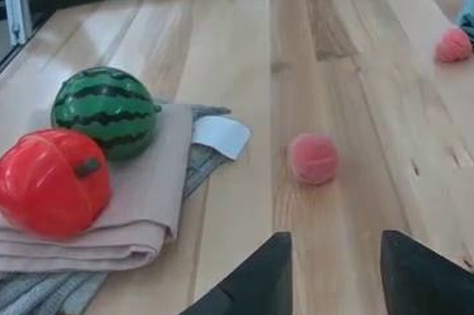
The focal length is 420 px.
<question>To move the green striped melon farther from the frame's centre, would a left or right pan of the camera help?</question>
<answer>right</answer>
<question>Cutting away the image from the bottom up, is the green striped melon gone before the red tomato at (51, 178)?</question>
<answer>no</answer>
